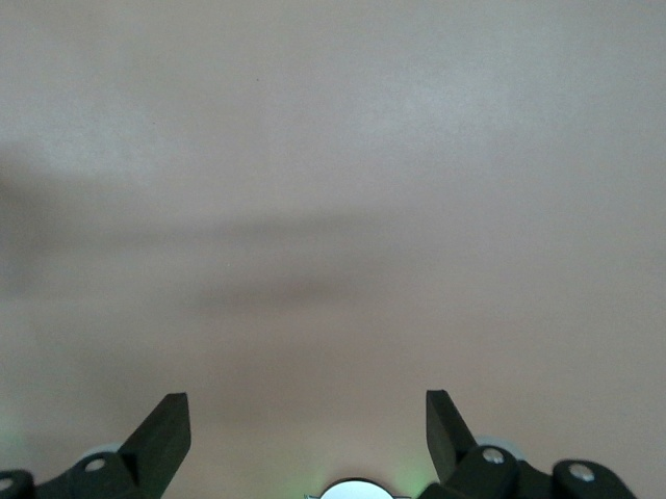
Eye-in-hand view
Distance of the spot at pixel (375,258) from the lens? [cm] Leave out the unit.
60.1
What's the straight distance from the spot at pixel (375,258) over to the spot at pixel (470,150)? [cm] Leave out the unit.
20.3
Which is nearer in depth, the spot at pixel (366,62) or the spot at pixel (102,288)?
spot at pixel (366,62)
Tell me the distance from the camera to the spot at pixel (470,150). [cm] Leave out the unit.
55.5
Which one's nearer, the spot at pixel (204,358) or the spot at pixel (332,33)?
spot at pixel (332,33)
